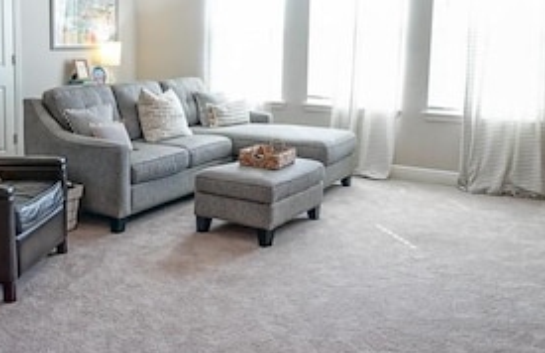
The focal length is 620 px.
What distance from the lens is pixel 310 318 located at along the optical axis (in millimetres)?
3076

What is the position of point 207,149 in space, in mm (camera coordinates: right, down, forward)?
(-540, -229, 4981)

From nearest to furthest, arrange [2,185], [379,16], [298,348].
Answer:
1. [298,348]
2. [2,185]
3. [379,16]

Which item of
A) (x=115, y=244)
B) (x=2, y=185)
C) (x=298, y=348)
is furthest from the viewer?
(x=115, y=244)

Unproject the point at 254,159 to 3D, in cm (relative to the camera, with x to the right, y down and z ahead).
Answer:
(-13, -13, 435)

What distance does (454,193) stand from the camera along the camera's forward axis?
5575mm

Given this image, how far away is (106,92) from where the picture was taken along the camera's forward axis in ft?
16.2

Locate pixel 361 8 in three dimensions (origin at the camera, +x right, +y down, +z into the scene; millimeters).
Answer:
(846, -1616, 5829)

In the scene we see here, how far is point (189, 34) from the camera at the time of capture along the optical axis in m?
6.84

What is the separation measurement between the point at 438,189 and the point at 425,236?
144cm

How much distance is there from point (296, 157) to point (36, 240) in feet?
7.14

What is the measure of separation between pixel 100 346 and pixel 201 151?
2.39 meters

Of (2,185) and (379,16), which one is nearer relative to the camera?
(2,185)

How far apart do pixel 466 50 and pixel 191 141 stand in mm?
2569

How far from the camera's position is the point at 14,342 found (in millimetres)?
2713

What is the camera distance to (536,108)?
5.32m

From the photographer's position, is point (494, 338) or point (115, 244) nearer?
point (494, 338)

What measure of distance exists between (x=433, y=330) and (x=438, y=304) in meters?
0.31

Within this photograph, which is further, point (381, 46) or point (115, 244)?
point (381, 46)

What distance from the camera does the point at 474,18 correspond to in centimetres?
535

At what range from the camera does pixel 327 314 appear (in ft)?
10.3

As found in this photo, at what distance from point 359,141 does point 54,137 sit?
297 centimetres

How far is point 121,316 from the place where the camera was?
299 cm
